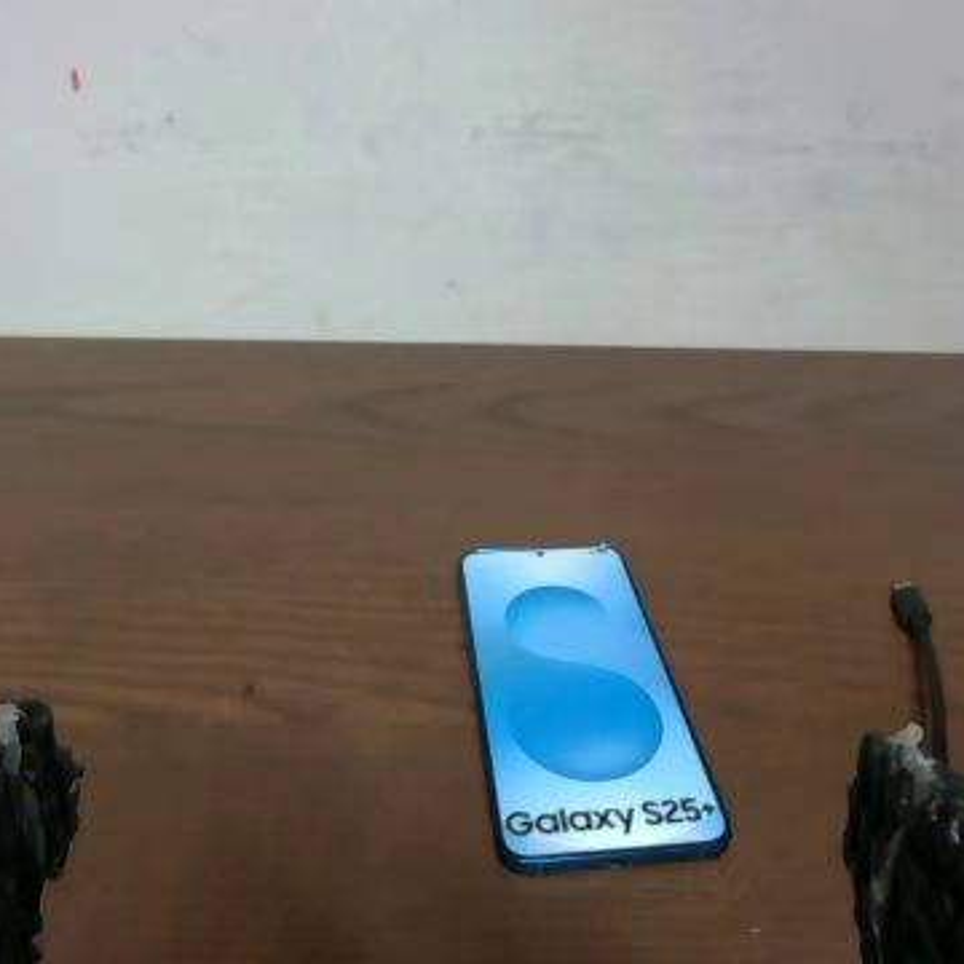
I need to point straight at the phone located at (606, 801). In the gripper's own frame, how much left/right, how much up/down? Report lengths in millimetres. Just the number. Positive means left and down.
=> [-45, 144]
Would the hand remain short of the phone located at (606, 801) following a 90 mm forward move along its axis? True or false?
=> true
